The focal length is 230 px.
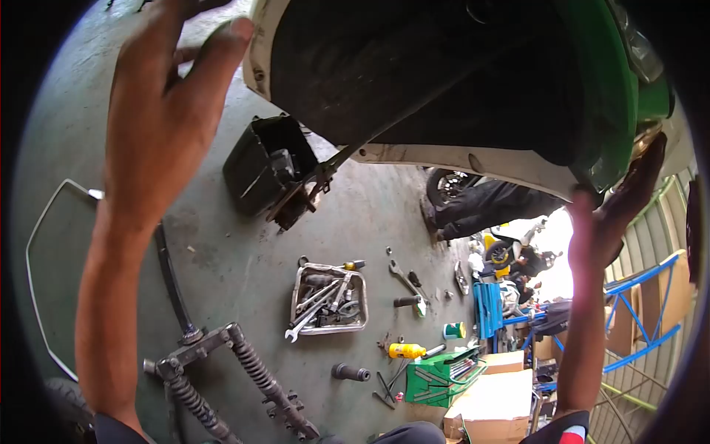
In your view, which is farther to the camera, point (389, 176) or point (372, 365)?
point (389, 176)

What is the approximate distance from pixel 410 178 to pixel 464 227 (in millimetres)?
532

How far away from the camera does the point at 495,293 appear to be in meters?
2.122

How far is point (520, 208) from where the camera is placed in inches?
44.56

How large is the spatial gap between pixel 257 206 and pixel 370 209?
22.12 inches

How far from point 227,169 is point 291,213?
0.956ft

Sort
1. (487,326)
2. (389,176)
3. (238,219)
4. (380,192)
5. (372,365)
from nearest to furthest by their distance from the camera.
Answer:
(238,219), (372,365), (380,192), (389,176), (487,326)

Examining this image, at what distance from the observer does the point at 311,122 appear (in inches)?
16.52

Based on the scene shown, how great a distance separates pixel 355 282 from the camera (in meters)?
0.804

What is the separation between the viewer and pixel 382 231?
1051 mm

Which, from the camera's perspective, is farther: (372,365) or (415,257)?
(415,257)

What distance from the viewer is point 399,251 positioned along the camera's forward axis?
3.667 ft

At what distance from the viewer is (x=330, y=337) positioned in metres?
0.657

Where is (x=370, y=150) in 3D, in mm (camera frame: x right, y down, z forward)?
(26, -169, 453)

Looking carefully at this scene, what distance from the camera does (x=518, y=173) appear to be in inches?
9.48

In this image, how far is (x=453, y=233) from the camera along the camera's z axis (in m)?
1.535

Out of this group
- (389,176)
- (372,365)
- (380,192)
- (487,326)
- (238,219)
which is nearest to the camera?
(238,219)

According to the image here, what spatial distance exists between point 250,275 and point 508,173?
59.5 cm

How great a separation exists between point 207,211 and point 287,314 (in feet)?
1.146

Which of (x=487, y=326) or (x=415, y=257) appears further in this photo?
(x=487, y=326)

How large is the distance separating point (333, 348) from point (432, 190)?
124.6 cm

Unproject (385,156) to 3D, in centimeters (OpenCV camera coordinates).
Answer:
(5.6, -15.2, 44.3)

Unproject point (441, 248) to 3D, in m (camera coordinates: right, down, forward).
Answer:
(0.629, 0.128, 1.618)
